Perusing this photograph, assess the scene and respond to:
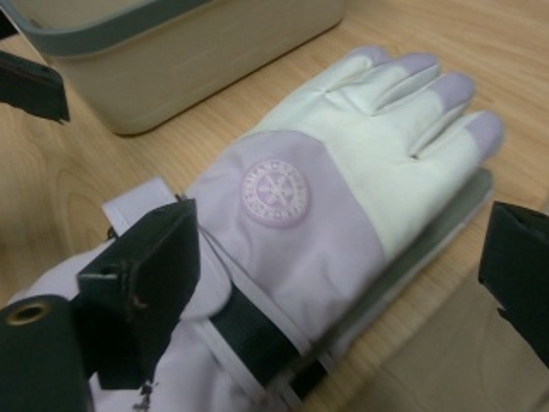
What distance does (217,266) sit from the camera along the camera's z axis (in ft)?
0.449

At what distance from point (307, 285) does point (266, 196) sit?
3.9 cm

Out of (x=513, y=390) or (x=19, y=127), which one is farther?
(x=19, y=127)

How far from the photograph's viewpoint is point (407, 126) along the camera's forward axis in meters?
0.167

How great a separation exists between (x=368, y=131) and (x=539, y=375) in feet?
0.442

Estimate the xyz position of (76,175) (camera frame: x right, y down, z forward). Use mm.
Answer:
(-142, -22, 279)

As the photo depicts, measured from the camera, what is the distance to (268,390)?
0.424 feet

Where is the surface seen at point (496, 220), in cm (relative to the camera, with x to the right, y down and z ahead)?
(5.3, 0.4, 8.5)

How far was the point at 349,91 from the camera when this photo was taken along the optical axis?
0.593 feet

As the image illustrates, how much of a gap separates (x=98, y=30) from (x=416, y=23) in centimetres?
27.3

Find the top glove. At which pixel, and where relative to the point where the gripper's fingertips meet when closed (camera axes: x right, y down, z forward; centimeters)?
(318, 172), offset (0.1, -2.1, 4.6)

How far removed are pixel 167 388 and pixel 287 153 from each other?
99 millimetres

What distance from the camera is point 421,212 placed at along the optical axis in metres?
0.152

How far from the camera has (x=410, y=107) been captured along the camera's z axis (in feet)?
0.570

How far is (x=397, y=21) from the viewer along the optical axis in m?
0.348

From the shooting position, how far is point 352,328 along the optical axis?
16.8 centimetres

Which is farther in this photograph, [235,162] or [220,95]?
[220,95]

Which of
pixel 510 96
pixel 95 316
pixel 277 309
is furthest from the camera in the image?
pixel 510 96
